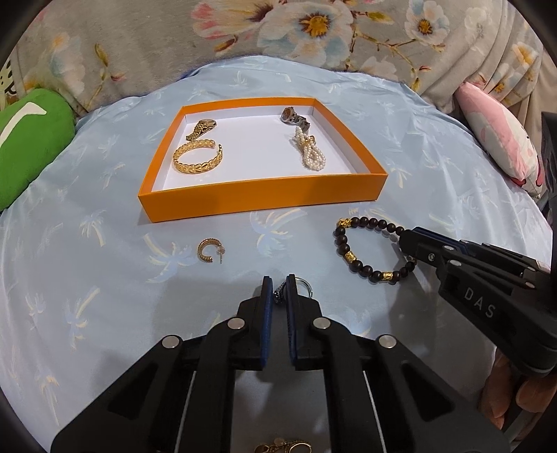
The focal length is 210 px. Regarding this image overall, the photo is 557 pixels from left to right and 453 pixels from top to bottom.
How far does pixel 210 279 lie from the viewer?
0.131 meters

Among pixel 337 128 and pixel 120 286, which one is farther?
pixel 337 128

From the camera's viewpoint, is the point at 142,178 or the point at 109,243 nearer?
the point at 109,243

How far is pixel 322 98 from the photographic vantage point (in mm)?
339

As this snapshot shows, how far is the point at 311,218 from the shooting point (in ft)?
0.558

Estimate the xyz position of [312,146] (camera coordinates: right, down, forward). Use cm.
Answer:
(3.7, -8.8, 22.3)

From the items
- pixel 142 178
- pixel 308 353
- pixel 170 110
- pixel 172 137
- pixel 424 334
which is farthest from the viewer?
pixel 170 110

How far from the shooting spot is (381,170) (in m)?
0.172

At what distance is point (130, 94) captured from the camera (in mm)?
339

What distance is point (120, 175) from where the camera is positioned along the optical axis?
0.199 metres

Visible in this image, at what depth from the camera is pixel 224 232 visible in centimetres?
15.7

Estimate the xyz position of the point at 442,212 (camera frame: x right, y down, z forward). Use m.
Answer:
(0.181, -0.015, 0.186)

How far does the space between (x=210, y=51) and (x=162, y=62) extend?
11.2cm

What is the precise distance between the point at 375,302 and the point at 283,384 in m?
0.078

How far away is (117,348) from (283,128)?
11.89 inches

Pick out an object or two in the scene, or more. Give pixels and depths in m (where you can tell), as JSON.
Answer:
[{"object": "ring", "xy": [302, 286]}, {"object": "blue cloth", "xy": [418, 167], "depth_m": 0.240}, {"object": "orange tray", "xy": [261, 197], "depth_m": 0.161}]

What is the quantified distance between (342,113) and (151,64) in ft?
1.383

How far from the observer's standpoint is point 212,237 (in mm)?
153
